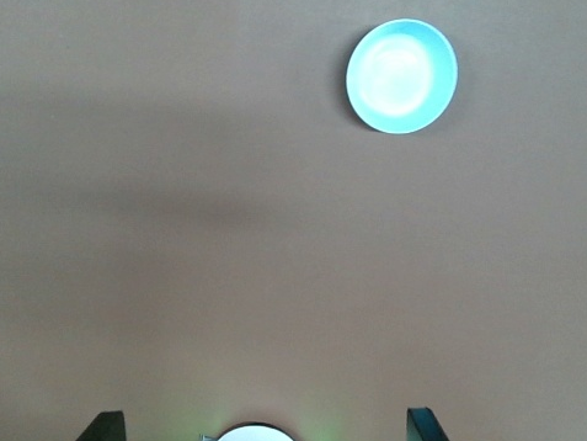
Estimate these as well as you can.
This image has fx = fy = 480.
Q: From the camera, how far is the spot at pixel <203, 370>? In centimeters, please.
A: 70.4 centimetres
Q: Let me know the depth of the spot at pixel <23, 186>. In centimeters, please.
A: 61.6 centimetres
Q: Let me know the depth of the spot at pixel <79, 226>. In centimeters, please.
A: 63.2 centimetres
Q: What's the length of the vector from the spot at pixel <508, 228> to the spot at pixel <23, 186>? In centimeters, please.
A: 63.4 centimetres
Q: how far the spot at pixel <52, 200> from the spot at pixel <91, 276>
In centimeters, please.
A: 11.5 centimetres
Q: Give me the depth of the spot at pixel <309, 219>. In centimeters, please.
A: 62.5 centimetres
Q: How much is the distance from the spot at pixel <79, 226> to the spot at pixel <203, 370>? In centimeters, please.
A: 27.2 centimetres
